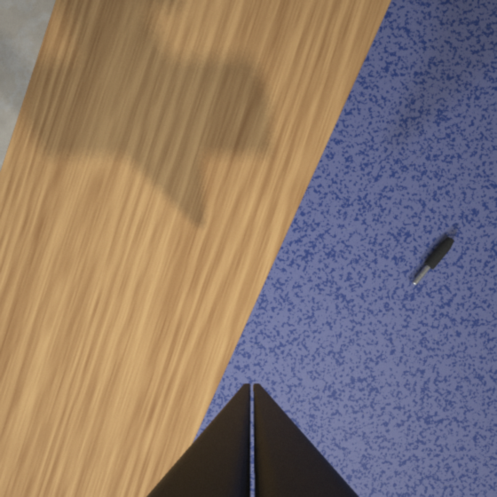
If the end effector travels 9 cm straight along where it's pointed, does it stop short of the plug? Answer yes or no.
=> yes
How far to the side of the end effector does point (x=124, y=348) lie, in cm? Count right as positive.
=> -10.1
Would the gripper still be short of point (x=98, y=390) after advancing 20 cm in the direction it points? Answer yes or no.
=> no
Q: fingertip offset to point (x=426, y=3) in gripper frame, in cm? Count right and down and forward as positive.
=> (+13.7, -25.3, +12.0)
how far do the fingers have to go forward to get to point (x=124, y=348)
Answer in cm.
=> 12.0
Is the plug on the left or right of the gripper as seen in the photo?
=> right
